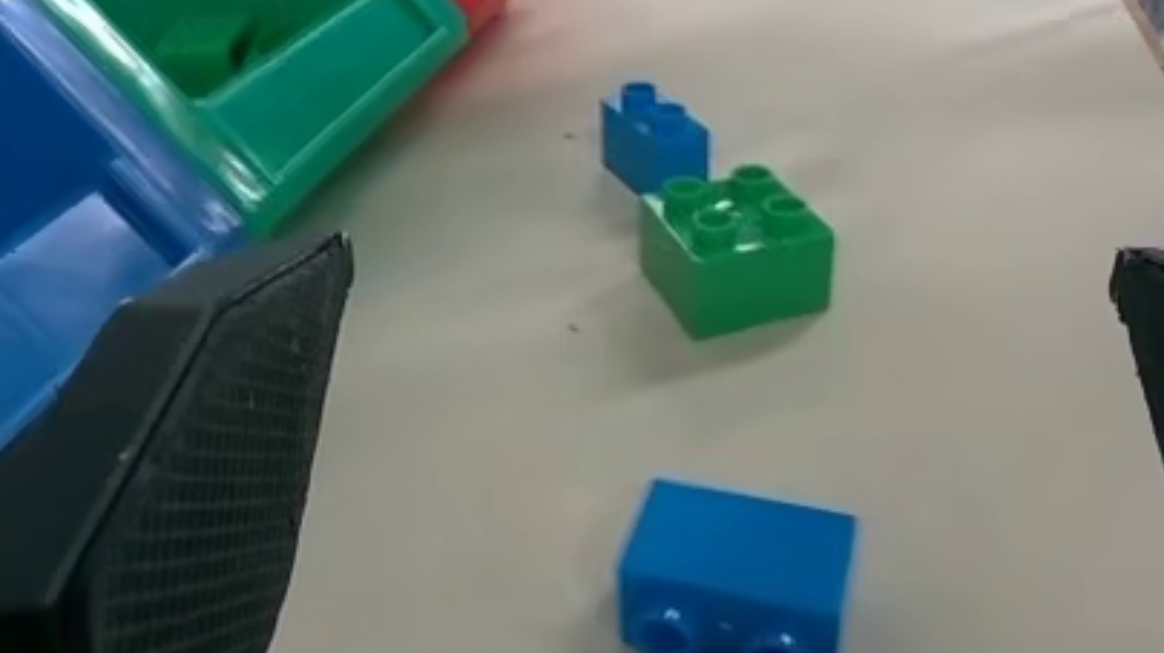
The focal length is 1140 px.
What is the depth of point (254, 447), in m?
0.078
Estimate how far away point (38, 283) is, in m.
0.175
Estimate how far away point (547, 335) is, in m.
0.239
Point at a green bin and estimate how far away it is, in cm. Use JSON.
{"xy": [331, 24], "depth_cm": 27.9}
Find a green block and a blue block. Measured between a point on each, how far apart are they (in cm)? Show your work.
Green block: pixel (734, 248), depth ≈ 23.4 cm
Blue block: pixel (728, 576), depth ≈ 15.7 cm
Difference in the image plane ≈ 4.3 cm
Depth difference = 23.4 - 15.7 = 7.7 cm
Total distance = √(difference in the image plane² + depth difference²) = √(4.3² + 7.7²) = 8.8 cm
